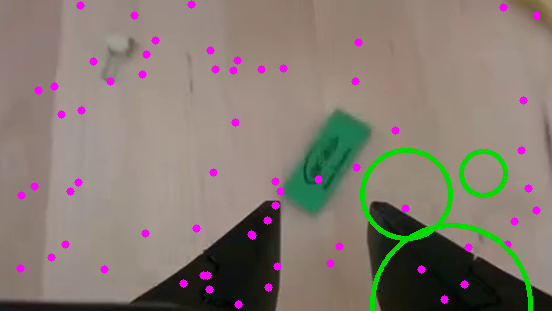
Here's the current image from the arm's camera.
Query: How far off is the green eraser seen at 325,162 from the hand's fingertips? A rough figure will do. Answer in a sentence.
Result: The green eraser seen at 325,162 is located 0.09 metres from the end effector's fingertips.
